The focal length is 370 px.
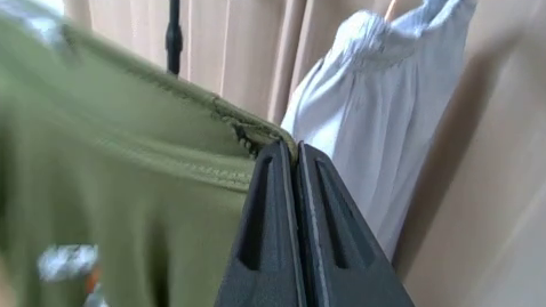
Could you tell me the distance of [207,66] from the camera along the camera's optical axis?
3.218 feet

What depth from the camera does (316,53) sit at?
0.732 meters

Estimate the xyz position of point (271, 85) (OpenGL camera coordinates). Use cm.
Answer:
(-0.4, 15.0, -82.6)

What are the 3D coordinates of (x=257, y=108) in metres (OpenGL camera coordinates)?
(-0.036, 0.103, -0.869)

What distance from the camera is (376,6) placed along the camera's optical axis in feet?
2.006

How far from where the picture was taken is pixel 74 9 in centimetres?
119.0

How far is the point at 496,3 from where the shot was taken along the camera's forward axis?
49.8 centimetres

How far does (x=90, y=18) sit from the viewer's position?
1154 mm

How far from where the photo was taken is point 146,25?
3.317 feet

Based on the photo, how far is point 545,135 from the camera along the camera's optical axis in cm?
52.2

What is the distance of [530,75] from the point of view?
0.506 meters

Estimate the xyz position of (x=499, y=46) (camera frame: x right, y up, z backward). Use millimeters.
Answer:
(310, 146, -515)
